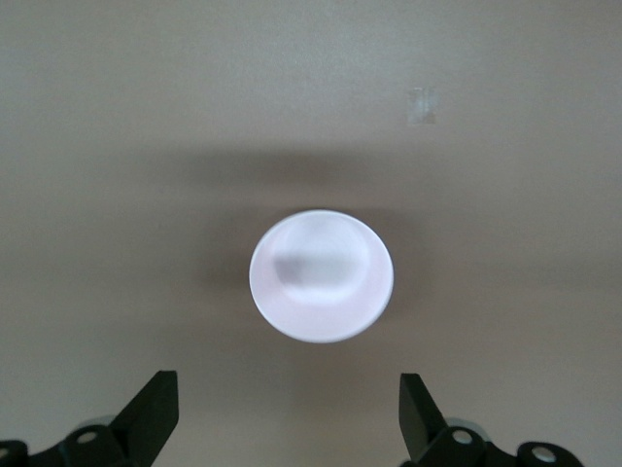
Depth-wise, along the approach, the pink bowl at (322, 276) lies in front of the fingers by 202 mm.
Seen from the wrist camera, the pink bowl at (322, 276) is offset from the fingertips by 18 mm to the right.
To line the gripper up with the pink bowl at (322, 276) in its own frame, it must move 7 mm up.
